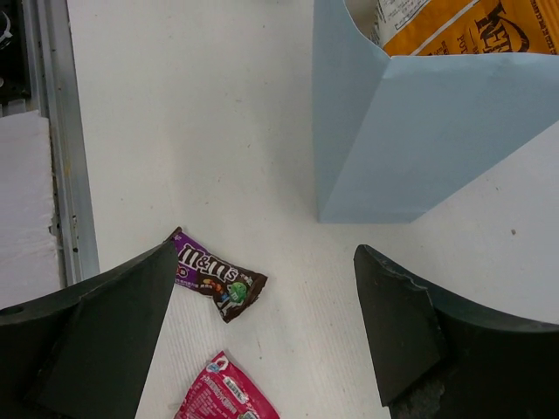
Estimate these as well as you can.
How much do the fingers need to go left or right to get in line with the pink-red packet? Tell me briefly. 5.3 centimetres to the left, more or less.
